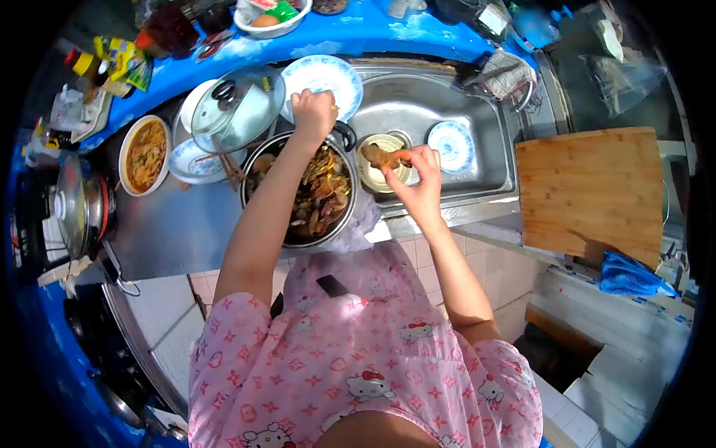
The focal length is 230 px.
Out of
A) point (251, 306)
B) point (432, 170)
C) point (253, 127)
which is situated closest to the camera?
point (251, 306)

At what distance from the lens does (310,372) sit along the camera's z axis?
21.1 cm

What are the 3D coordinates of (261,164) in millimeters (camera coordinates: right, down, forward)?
(-186, -133, 420)

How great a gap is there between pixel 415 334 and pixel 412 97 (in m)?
0.72

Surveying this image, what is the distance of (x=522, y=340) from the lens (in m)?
1.71

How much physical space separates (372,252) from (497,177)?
1.963 feet

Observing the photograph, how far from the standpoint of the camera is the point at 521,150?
574 mm

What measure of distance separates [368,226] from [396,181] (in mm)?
232

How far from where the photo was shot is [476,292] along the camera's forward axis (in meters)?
0.33

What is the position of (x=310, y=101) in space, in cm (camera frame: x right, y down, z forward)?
(-7.3, -21.2, 32.9)

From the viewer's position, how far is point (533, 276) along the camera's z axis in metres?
1.70

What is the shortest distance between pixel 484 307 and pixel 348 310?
23.3 centimetres

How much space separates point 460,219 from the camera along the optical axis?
62.0 centimetres

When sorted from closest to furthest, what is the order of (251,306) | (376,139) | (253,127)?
(251,306), (253,127), (376,139)

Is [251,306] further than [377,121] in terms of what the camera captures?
No

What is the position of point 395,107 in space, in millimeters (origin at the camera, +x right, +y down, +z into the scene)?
(144, -430, 707)

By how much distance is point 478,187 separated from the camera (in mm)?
732

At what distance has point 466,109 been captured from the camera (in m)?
0.67

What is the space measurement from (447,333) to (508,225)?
0.83 m

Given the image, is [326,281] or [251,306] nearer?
[251,306]

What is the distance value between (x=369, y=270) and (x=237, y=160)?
0.38 metres

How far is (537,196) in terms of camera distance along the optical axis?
0.55 metres
